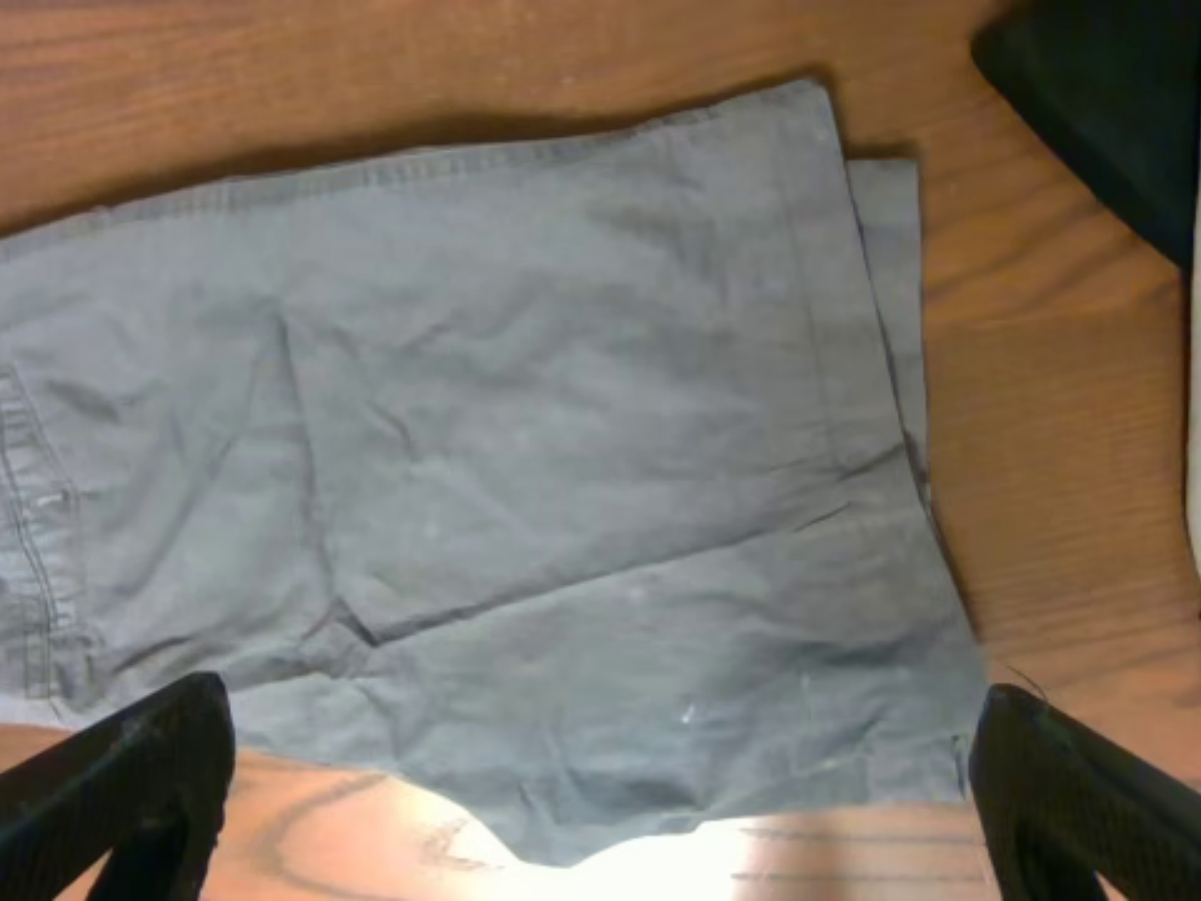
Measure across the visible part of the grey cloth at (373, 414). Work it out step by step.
Real size: about 31.2 cm
Edges: (331, 169), (438, 790)
Size in pixels = sqrt((438 - 331)^2 + (790 - 169)^2) = 630 px
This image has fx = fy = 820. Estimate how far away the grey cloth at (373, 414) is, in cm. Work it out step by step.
Depth = focal length * real size / size in pixels = 820 * 31.2 / 630 = 40.6 cm
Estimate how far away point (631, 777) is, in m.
0.40
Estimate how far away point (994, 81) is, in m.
0.33
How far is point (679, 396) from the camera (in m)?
0.37
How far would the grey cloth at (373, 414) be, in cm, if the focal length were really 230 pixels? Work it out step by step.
Depth = focal length * real size / size in pixels = 230 * 31.2 / 630 = 11.4 cm
